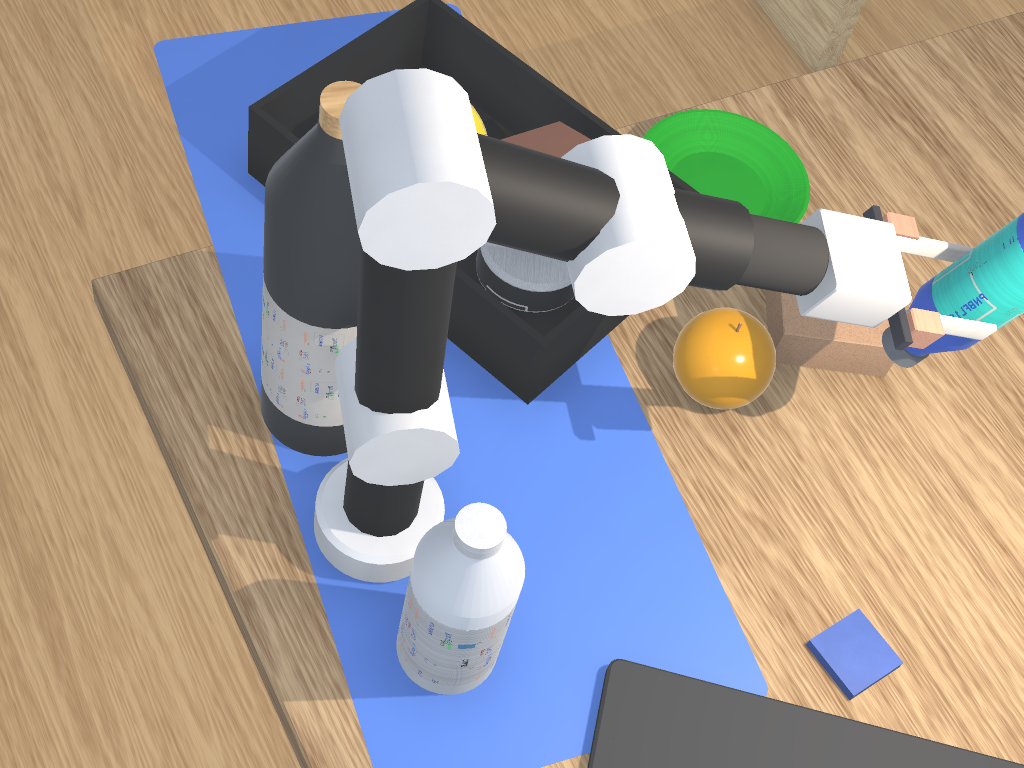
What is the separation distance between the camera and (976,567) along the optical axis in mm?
1090

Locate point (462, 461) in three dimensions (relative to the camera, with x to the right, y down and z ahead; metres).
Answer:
(-0.036, 0.056, 1.075)

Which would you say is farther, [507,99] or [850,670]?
[507,99]

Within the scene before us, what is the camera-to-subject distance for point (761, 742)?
38.44 inches

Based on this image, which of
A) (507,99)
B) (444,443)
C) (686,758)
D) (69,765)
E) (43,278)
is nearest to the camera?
(444,443)

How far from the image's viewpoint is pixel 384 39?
1213 mm

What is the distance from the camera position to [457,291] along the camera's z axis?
3.556 ft

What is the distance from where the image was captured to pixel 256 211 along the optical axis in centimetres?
117.3

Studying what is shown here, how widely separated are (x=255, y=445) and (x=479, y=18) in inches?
56.61

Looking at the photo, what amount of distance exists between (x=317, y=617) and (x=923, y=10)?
6.252 feet

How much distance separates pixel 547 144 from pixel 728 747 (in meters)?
0.47

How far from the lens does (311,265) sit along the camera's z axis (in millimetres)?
883

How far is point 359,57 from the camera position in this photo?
3.938 feet

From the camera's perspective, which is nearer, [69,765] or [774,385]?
[774,385]

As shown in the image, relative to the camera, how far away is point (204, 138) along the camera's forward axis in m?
1.21

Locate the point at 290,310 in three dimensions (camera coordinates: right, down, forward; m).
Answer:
(-0.137, -0.046, 0.928)

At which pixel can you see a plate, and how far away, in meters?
(734,161), 1.276 meters

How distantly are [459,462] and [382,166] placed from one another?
0.41 m
